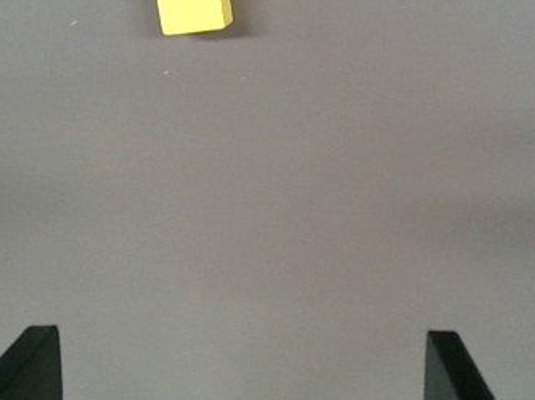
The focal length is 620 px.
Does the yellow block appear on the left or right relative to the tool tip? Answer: That's left.
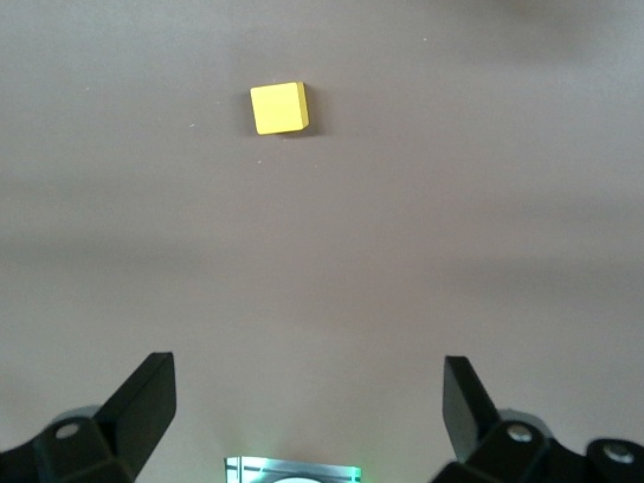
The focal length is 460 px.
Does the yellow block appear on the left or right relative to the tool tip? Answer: That's left.
